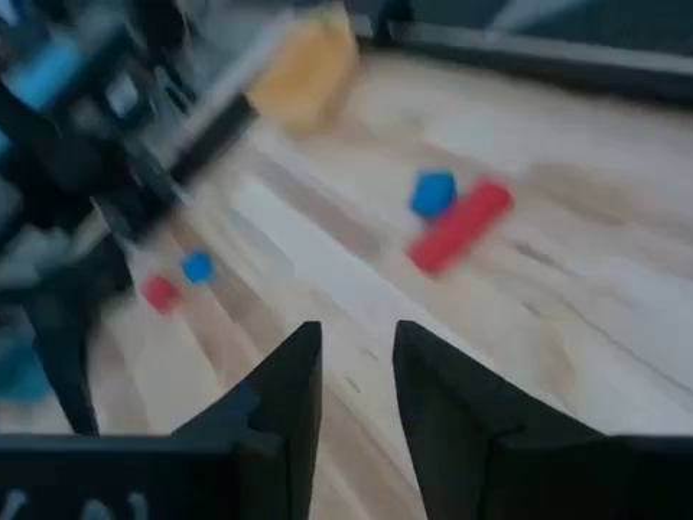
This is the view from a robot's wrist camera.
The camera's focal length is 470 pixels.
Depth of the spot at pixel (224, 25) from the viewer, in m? roughly 3.558 metres
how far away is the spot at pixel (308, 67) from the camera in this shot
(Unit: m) roughly 0.666 metres
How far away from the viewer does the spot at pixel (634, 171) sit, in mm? roughly 347 millimetres
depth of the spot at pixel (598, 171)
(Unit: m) roughly 0.361 metres
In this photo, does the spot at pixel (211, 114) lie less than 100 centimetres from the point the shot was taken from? yes
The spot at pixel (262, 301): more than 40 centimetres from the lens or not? yes
